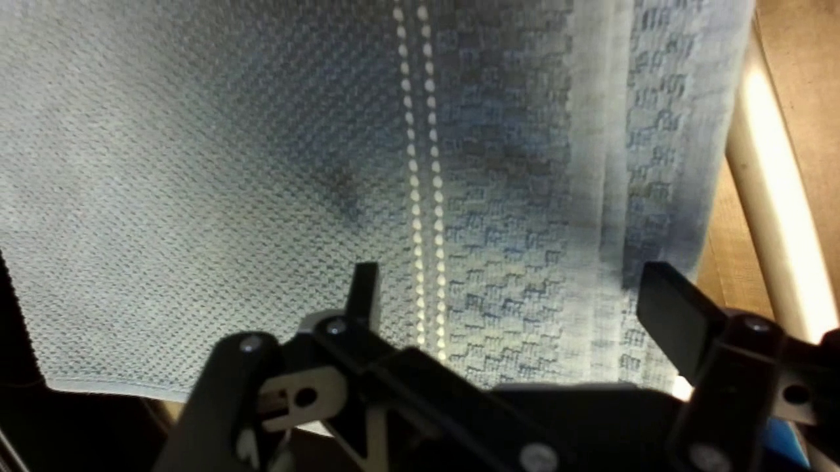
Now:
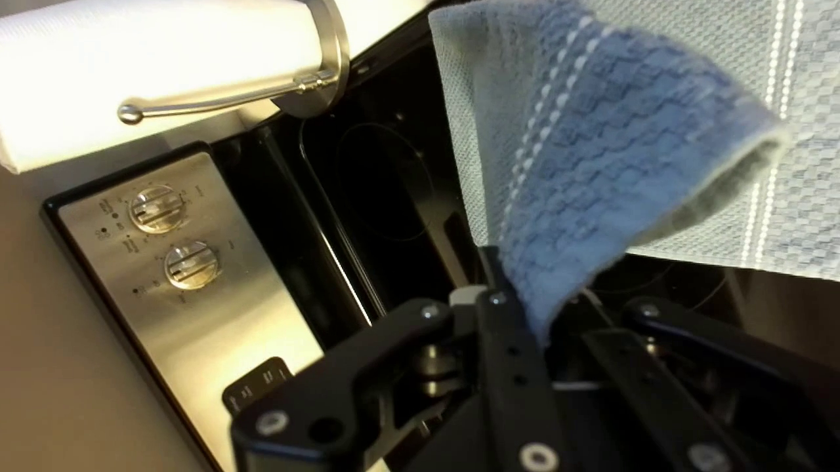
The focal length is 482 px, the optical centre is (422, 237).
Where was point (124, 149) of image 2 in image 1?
out of view
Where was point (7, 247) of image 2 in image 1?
out of view
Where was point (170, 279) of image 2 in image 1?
out of view
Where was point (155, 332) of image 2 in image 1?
out of view
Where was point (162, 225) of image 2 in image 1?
out of view
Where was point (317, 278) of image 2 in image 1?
out of view
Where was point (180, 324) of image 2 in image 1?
out of view
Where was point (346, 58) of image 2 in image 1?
out of view
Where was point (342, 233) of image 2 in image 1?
out of view
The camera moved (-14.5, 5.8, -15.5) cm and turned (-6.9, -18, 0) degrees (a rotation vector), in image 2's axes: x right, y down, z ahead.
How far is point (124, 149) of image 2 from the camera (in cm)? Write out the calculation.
In image 1: out of view, so can't triangulate
Depth by eye ≈ 52.5 cm
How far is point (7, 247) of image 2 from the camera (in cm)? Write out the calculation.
In image 1: out of view, so can't triangulate
Depth by eye ≈ 48.3 cm
